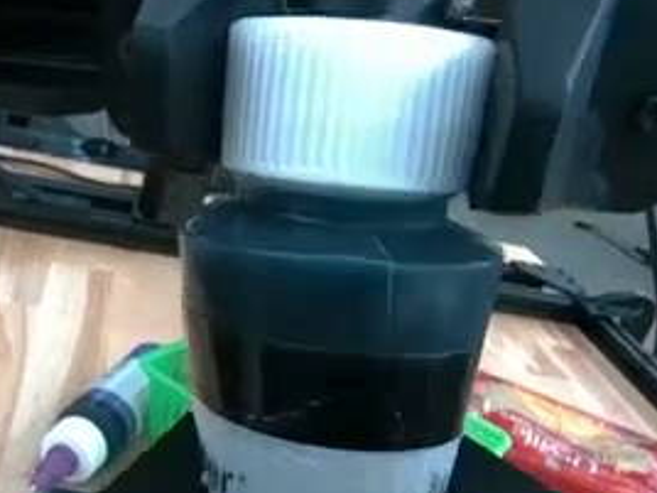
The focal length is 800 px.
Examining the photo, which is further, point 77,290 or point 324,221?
point 77,290

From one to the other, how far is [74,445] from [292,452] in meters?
0.29

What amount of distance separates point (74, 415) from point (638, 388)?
0.46 m

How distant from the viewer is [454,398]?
0.08 m

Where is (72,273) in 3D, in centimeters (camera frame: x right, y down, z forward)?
(-18.0, 1.9, 54.4)

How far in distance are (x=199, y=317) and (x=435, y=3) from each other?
0.129 ft

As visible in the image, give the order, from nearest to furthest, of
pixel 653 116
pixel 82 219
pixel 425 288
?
1. pixel 425 288
2. pixel 653 116
3. pixel 82 219

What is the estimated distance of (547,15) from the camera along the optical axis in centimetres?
8.8

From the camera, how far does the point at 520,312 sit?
2.321 feet

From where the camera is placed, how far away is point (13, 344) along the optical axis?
443 mm

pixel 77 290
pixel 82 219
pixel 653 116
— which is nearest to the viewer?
pixel 653 116

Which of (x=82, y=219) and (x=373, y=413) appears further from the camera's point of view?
(x=82, y=219)

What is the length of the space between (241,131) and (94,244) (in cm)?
55.1

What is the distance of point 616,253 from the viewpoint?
12.845 ft

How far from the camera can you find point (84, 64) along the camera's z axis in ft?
0.51

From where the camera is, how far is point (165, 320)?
52.2 cm

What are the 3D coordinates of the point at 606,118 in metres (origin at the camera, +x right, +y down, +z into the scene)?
(0.041, -0.019, 0.126)

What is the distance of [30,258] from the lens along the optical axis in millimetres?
547

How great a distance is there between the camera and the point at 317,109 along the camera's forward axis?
7.3cm

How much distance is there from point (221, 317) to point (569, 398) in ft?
1.80

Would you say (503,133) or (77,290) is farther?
(77,290)

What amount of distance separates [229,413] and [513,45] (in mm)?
46

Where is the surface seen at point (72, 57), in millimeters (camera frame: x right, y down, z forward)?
(-51, -37, 156)
